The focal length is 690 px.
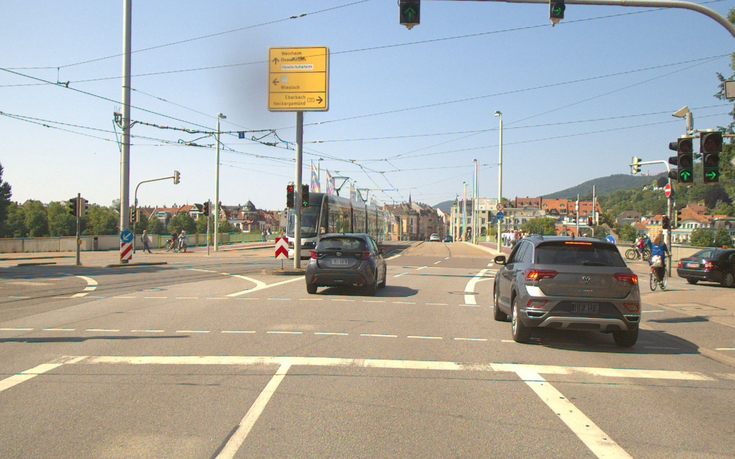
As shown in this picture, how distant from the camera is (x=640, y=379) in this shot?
24.8 ft

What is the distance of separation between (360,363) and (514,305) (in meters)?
3.50

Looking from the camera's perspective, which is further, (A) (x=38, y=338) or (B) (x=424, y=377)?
(A) (x=38, y=338)

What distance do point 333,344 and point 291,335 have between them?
1.19 m

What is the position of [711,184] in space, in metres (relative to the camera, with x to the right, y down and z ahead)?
(6.46, -0.81, 12.72)

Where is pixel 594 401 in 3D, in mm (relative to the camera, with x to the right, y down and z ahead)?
(2144, 1548, 6429)

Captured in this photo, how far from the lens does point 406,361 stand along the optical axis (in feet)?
27.3

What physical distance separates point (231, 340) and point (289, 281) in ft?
39.4

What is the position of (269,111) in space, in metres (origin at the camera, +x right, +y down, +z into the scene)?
(-3.68, -4.25, 26.02)

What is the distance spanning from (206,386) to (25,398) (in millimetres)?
1616

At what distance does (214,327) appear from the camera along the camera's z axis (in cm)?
1100

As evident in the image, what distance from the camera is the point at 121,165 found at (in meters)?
32.5

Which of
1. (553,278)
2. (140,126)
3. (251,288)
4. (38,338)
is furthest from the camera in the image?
(140,126)

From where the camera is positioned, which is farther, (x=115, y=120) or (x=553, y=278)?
(x=115, y=120)

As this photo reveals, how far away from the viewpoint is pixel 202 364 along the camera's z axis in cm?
806

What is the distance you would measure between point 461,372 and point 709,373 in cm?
304

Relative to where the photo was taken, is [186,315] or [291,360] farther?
[186,315]

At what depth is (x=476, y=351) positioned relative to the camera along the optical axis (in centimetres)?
905

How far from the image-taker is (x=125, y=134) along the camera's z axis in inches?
1276

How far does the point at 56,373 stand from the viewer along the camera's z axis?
766 cm

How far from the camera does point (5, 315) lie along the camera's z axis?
12834 millimetres

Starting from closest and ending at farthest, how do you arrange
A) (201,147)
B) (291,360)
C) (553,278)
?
(291,360), (553,278), (201,147)

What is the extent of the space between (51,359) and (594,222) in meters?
40.6
